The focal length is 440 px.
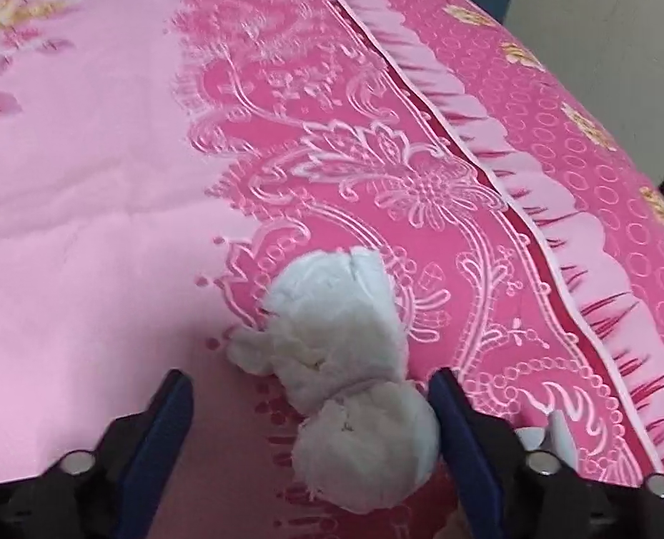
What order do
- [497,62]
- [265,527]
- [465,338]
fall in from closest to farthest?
[265,527] < [465,338] < [497,62]

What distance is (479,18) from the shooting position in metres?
0.357

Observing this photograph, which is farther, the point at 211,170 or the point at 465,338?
the point at 211,170

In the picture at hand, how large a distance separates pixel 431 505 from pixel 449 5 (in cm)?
42.4

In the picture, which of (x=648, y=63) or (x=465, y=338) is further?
(x=648, y=63)

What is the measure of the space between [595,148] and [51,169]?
1.042 feet

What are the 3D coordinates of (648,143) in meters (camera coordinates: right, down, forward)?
(0.738, -0.287, 0.791)

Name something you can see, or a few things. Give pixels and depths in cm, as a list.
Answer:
- pink bedspread (38,170): 17.0 cm
- white paper wad (349,370): 10.8 cm

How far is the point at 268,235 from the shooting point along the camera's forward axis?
0.162m

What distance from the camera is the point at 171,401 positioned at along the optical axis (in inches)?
3.76

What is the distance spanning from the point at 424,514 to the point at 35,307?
0.147 metres

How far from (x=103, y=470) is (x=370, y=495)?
0.057 meters

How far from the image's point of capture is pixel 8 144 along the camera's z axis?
17.8cm

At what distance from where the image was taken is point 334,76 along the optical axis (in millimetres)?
237

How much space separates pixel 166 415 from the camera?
0.092 m

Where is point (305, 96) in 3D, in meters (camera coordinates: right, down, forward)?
(-0.014, -0.093, 0.221)

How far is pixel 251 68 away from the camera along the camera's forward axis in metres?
0.234

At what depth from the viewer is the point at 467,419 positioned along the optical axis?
9.1 centimetres
